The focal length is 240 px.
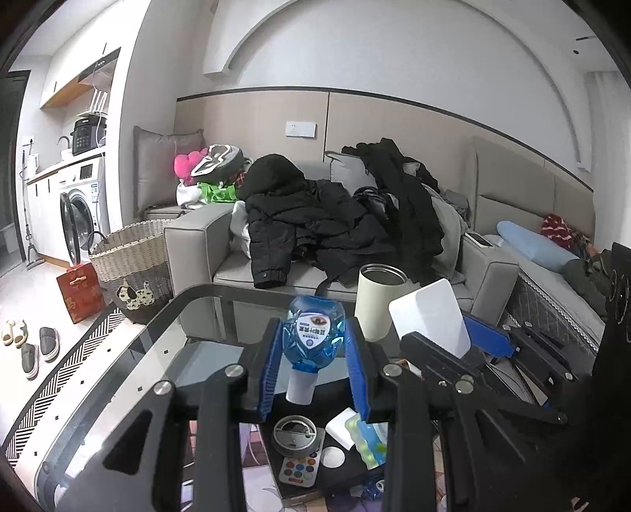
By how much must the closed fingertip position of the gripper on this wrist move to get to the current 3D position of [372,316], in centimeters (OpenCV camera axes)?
(10.0, 5.8, 27.0)

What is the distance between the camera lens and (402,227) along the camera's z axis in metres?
0.82

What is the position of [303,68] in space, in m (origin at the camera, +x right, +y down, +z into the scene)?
(-0.061, -1.175, 1.121)

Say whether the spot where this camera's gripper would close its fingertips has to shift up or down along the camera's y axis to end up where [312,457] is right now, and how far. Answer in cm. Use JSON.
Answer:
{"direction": "down", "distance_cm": 18.6}

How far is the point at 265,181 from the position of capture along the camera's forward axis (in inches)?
40.03

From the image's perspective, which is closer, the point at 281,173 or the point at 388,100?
the point at 281,173

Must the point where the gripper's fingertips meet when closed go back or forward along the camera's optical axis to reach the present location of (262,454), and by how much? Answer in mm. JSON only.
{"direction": "forward", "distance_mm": 81}

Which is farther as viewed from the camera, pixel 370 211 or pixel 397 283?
pixel 370 211

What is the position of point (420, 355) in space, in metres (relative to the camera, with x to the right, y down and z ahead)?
(0.057, 0.050, 0.114)

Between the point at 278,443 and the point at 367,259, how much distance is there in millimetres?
700

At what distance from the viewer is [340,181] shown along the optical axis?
3.451 feet

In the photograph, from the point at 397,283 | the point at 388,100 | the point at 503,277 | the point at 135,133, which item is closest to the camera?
the point at 397,283

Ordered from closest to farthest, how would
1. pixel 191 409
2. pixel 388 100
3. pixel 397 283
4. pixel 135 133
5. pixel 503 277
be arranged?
1. pixel 191 409
2. pixel 397 283
3. pixel 503 277
4. pixel 135 133
5. pixel 388 100

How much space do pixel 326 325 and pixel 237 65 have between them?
171.2 cm

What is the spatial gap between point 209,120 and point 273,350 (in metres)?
1.62

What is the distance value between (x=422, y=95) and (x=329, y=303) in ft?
5.23

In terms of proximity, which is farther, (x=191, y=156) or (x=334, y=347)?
(x=191, y=156)

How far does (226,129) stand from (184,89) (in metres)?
0.52

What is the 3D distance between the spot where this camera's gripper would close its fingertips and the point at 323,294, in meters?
0.62

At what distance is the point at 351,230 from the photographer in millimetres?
883

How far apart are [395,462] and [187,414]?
6.5 centimetres

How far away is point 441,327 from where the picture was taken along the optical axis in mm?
126

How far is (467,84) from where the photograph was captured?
1.03m

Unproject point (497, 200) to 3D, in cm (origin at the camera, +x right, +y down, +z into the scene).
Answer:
(112.9, -38.0, 113.6)

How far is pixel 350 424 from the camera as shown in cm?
21.4

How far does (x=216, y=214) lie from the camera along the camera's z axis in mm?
870

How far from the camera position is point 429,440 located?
4.5 centimetres
